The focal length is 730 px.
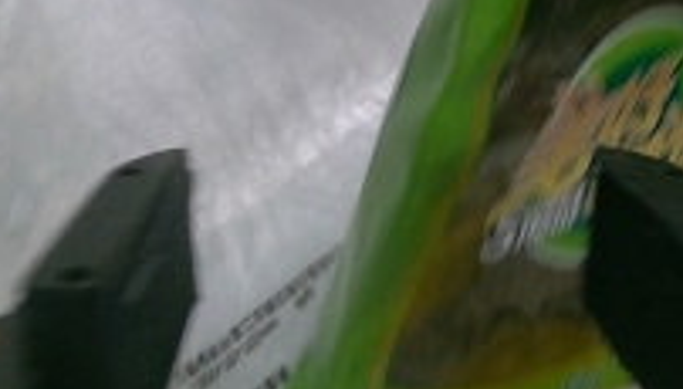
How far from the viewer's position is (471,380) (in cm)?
15.7

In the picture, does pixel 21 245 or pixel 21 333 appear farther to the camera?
pixel 21 245

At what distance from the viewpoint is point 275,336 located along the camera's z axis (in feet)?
0.60

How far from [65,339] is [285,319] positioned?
11.9 cm

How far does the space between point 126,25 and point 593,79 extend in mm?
133

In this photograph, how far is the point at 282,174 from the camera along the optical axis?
201 mm

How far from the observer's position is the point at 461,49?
0.376 feet

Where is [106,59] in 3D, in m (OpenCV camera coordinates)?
(-0.065, -0.037, 0.198)

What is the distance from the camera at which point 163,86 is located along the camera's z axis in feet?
0.66

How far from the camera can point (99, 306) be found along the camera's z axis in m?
0.07

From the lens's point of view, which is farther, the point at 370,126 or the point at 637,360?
the point at 370,126

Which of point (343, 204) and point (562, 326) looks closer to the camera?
point (562, 326)

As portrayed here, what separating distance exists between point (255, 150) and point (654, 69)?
0.346 feet

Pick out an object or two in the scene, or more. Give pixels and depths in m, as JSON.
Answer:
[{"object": "green snack packet", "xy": [569, 120], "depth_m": 0.132}]

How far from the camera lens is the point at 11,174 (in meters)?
0.17

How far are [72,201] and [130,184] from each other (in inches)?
3.92

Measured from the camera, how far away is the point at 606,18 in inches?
4.88

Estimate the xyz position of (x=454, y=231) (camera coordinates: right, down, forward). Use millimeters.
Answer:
(20, 7, 134)
